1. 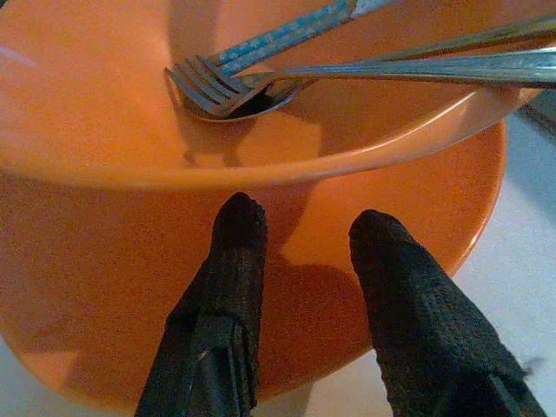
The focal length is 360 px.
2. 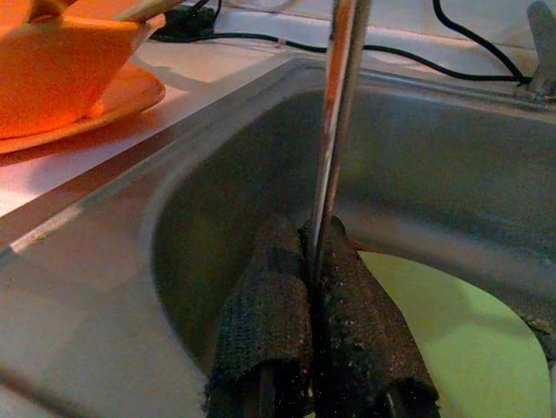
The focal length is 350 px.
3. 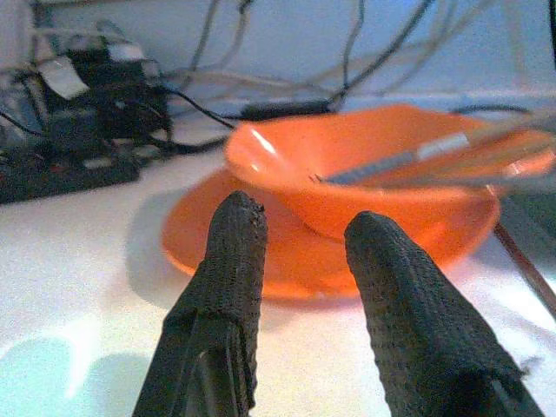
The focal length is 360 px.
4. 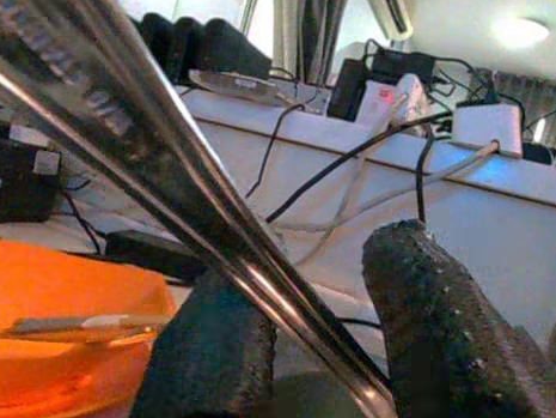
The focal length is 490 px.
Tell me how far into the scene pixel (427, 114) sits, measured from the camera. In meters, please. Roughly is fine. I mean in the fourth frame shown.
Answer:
about 0.55m
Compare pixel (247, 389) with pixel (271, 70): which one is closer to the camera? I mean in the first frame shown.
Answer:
pixel (247, 389)
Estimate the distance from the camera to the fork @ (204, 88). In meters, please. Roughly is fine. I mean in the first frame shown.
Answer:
about 0.16m
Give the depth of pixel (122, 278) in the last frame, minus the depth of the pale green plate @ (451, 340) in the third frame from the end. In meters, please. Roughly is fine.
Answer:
0.08m
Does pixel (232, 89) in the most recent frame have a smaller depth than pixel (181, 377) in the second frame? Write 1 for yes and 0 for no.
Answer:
0
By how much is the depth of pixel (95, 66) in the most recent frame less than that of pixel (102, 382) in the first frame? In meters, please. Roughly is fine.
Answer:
0.03m
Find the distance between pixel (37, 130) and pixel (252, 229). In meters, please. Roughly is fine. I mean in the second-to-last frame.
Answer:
about 0.63m
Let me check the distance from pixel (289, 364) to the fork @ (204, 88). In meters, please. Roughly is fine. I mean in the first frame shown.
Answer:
about 0.12m
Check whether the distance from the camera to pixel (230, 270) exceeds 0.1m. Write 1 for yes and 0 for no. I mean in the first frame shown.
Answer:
0
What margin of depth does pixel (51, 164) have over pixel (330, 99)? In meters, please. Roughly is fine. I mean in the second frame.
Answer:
about 0.11m
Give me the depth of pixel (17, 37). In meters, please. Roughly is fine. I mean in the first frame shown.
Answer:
about 0.11m
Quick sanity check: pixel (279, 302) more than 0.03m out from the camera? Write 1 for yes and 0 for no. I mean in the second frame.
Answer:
1
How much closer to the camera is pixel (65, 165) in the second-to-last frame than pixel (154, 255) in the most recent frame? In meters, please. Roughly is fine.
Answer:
0.25m
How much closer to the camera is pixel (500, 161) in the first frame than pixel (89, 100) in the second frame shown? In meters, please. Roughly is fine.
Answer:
0.07m
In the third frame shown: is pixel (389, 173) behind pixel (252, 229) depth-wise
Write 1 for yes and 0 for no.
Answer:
1
